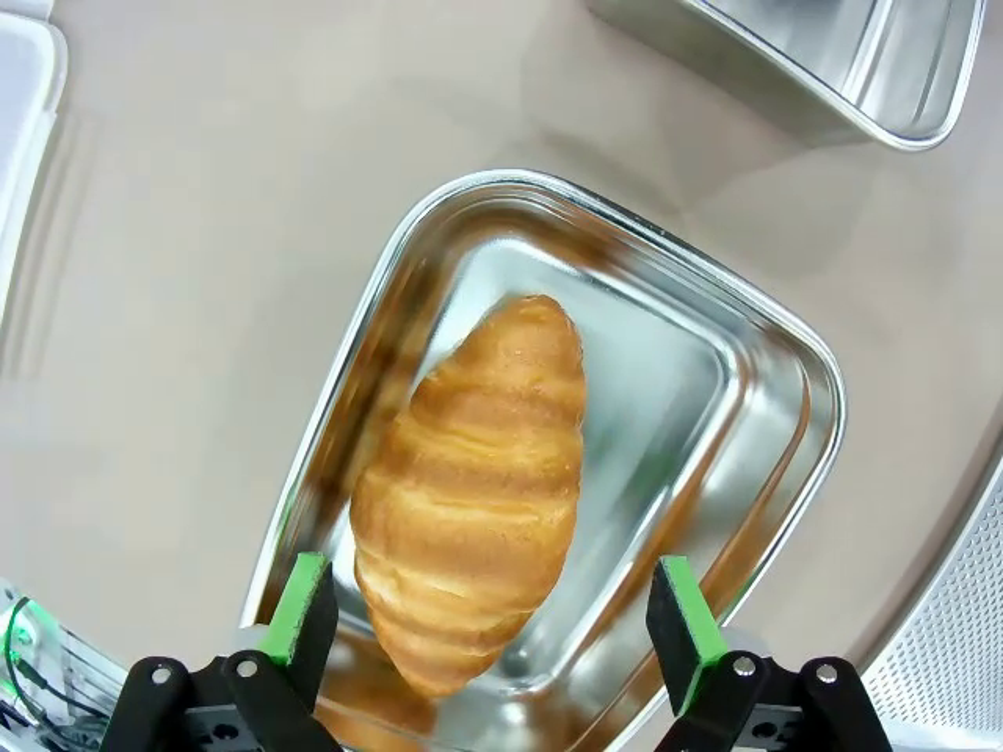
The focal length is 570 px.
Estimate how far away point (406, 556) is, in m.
0.15
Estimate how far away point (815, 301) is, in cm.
17.8
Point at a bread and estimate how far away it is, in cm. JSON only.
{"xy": [464, 497], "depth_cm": 15.2}
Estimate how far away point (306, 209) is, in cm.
17.1
